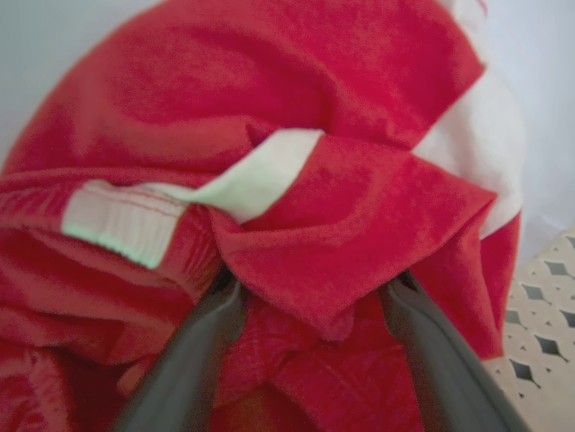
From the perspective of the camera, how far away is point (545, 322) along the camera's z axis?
9.0 centimetres

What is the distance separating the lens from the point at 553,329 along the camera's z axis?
0.09 m

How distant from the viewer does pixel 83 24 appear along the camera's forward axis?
80 millimetres

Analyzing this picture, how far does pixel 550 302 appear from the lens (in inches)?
3.65

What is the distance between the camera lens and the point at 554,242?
10.3 cm

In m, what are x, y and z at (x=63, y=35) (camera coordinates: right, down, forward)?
(-0.060, -0.048, 0.080)

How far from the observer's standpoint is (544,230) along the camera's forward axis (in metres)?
0.10

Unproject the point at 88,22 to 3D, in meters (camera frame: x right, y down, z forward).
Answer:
(-0.053, -0.051, 0.080)

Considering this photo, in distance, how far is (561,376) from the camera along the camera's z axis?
80 millimetres

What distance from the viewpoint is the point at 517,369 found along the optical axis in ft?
0.29

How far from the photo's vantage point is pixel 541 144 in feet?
0.34
